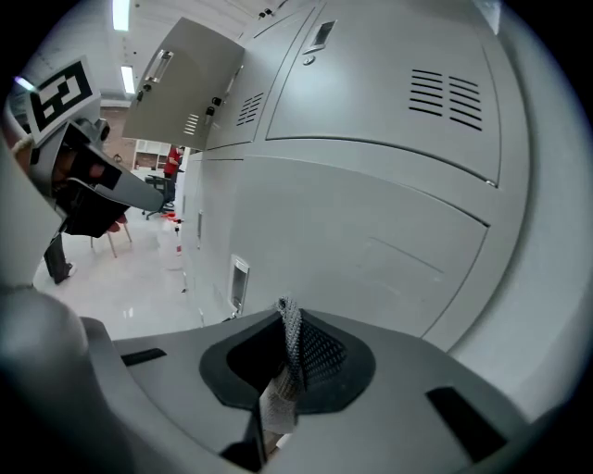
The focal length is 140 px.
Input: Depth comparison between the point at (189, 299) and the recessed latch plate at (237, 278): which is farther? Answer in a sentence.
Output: Of the point at (189, 299) and the recessed latch plate at (237, 278), the one with the larger depth is the point at (189, 299).
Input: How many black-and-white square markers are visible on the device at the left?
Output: One
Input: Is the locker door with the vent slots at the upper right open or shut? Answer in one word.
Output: Shut
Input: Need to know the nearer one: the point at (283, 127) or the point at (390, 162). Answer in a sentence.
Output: Of the point at (283, 127) and the point at (390, 162), the shallower in depth is the point at (390, 162).
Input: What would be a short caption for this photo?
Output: Gripper holding cloth by grey lockers
